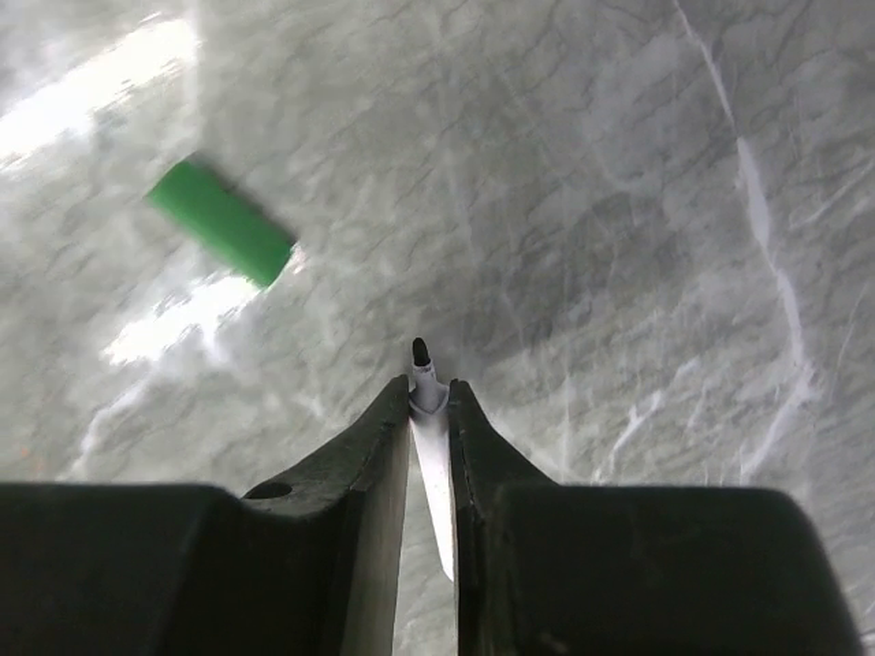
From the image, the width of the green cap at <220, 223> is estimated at 0.5 inches.
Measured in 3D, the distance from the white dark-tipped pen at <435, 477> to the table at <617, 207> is 3.7 inches.
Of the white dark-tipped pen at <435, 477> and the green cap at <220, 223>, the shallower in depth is the green cap.
